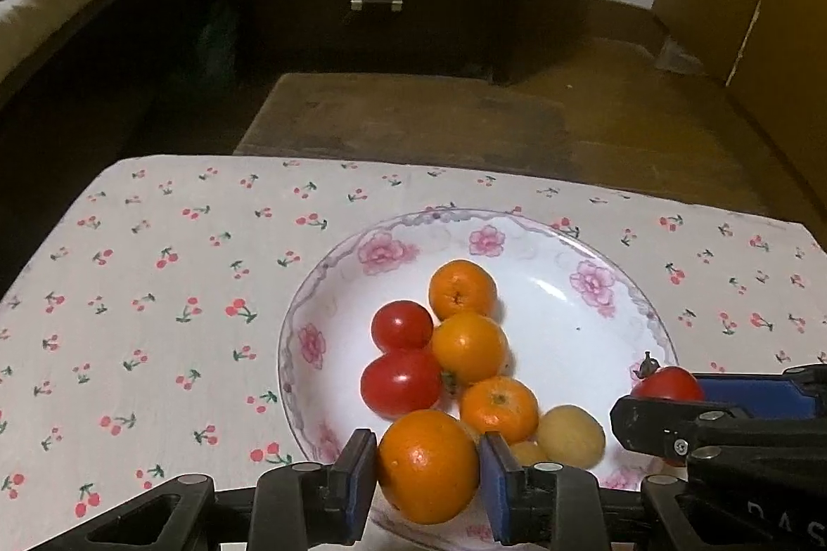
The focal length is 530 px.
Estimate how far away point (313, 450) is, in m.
0.198
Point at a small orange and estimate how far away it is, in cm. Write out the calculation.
Location: (498, 405)
Endpoints: (464, 392), (537, 422)
Size in the image = sqrt((537 - 464)**2 + (422 - 392)**2) = 79 px
Real size ~ 3.4 cm
Depth = focal length * real size / size in the image = 530 * 3.4 / 79 = 22.8 cm
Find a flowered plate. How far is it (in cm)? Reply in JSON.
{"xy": [573, 315], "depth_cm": 28.1}
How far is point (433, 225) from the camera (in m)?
0.287
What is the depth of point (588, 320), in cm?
27.7
